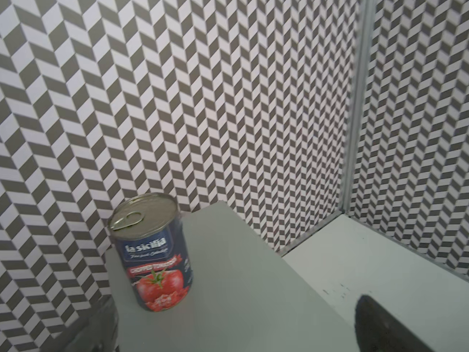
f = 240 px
Q1. The distance from the gripper fingertips to the tomato can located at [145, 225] is what? Report lengths in cm.
A1. 17.1 cm

